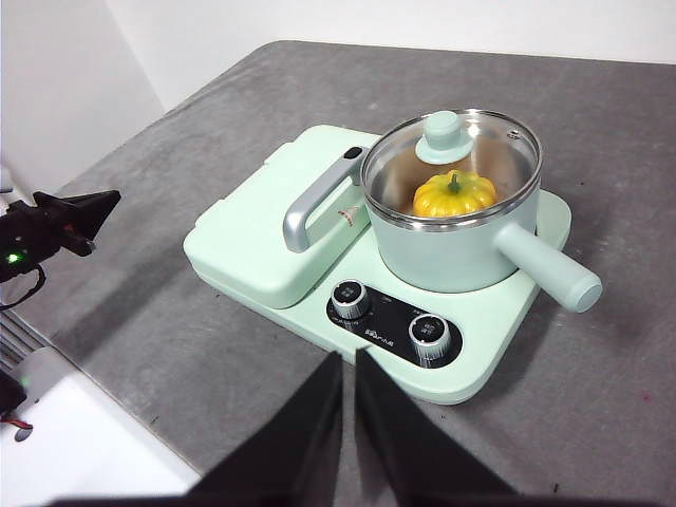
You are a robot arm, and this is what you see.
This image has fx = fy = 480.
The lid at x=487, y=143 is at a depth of 44 centimeters.
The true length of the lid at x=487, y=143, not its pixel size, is 15 centimeters.
